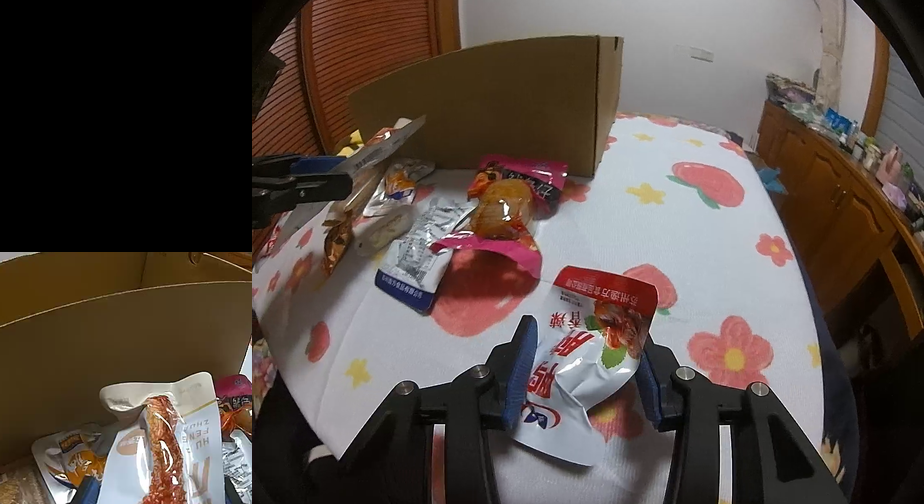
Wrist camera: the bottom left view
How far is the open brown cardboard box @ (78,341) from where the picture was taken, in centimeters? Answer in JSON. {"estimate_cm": 16.2}
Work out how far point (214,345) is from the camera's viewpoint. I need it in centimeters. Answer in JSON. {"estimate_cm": 22.2}
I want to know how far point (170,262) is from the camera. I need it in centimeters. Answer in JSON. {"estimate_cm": 32.7}
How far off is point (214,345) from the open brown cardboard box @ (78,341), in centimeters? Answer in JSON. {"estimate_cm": 12.7}
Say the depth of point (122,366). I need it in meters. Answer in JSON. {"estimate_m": 0.193}
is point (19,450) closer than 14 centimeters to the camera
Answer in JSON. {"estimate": false}
